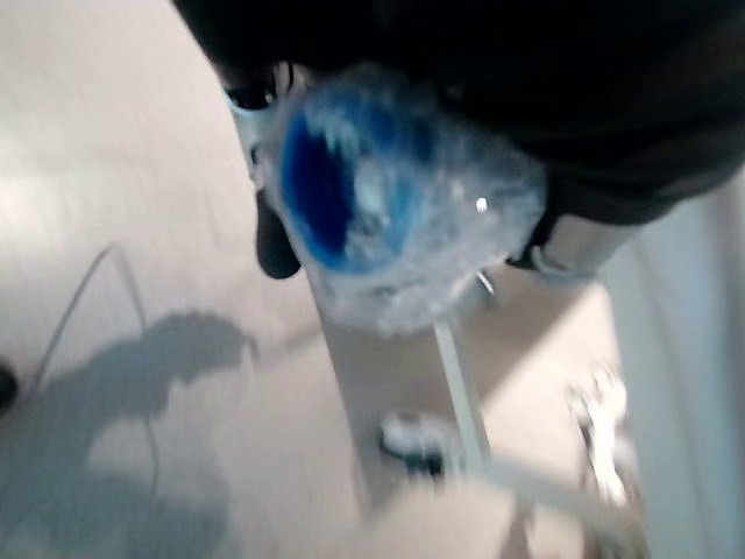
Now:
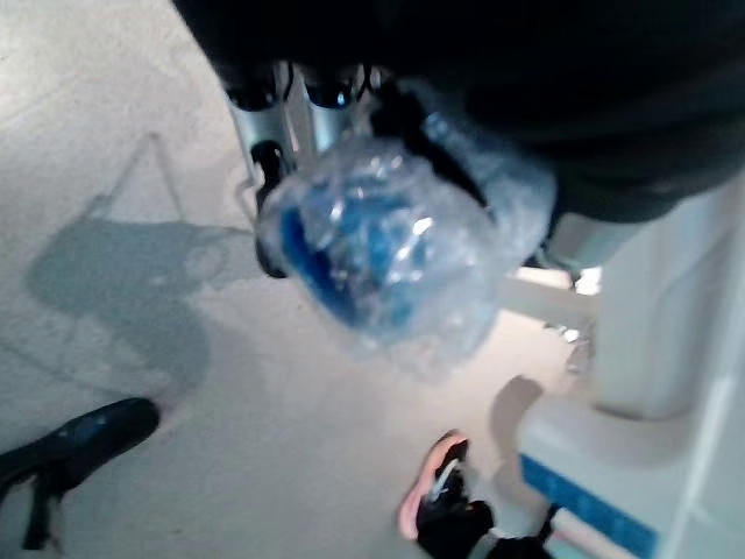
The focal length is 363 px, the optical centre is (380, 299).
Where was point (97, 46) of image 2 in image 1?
[183, 281]
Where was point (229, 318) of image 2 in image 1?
[250, 529]
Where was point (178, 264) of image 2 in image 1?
[210, 472]
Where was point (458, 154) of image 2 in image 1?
moved
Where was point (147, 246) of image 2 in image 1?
[185, 454]
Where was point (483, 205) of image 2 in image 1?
moved
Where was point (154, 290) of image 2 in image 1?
[180, 502]
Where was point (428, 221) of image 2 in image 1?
moved
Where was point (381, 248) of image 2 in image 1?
moved
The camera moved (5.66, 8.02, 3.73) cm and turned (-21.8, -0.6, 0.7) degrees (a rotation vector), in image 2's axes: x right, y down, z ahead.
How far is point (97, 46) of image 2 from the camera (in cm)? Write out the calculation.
In image 1: (183, 281)
Lens distortion: small
Without the rotation = (183, 281) rotated by (21.8, 0.6, -0.7) degrees = (168, 136)
Disparity in y = 136 - 46 = 90 px
Pixels from centre = 136 - 299 = -163 px
Depth = (focal length * move down - pixels from centre * move ahead) / disparity = (363 * 8.02 - (-163) * 3.73) / 90 = (2911.26 - (-607.99)) / 90 = 3519.25 / 90 = 39.1 cm
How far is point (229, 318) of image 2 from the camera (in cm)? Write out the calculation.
In image 1: (250, 529)
Lens distortion: small
Without the rotation = (250, 529) rotated by (21.8, 0.6, -0.7) degrees = (274, 367)
Disparity in y = 367 - 318 = 49 px
Pixels from centre = 367 - 299 = 68 px
Depth = (focal length * move down - pixels from centre * move ahead) / disparity = (363 * 8.02 - 68 * 3.73) / 49 = (2911.26 - 253.64) / 49 = 2657.62 / 49 = 54.2 cm
